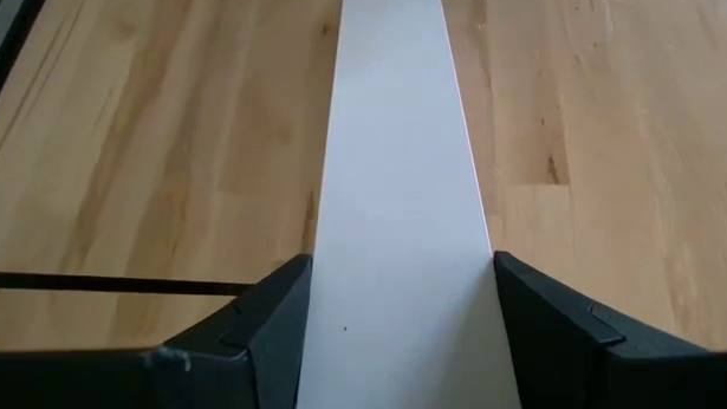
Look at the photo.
### How far away from the viewer does the ziptie seen at (105, 283) sit in inches?
8.9

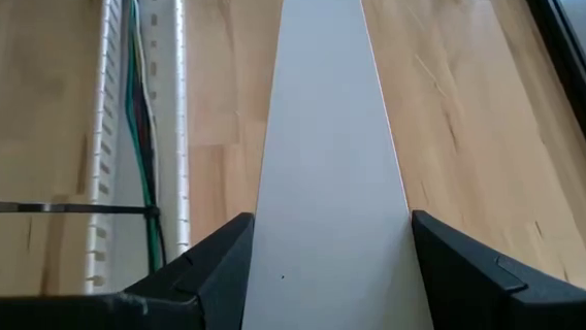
### How far away from the viewer does the spot at (390, 278) sit in inches?
3.3

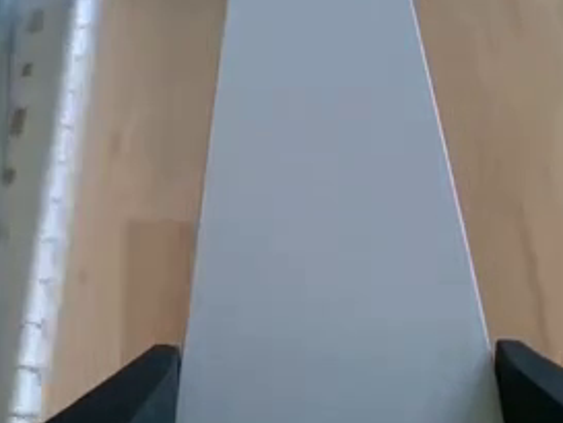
### How far away from the viewer does the spot at (77, 331) sit in inches?
9.6

